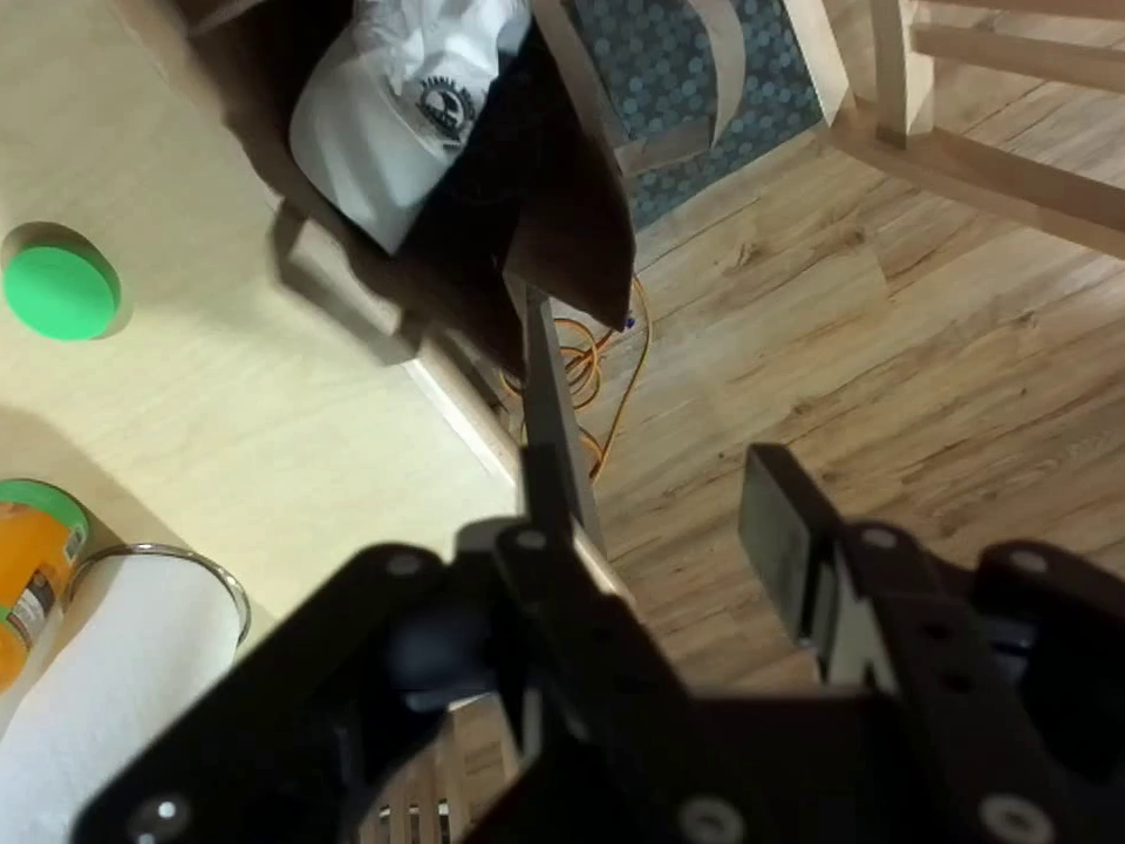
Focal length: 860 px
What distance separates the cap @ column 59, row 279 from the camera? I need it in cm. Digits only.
56.8
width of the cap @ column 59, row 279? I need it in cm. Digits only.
7.4
